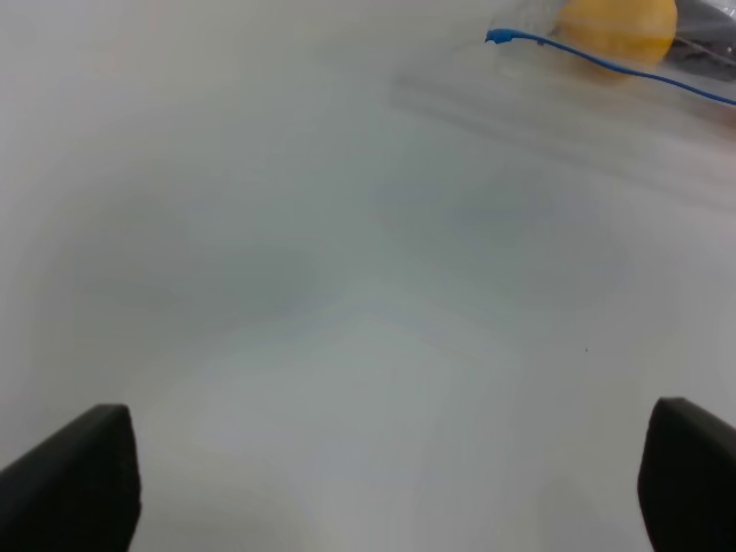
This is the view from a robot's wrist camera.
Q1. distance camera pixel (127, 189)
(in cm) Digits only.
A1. 34

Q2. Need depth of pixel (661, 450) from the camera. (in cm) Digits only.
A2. 11

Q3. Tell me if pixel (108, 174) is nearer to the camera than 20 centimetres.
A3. No

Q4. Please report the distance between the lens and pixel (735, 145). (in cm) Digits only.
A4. 35

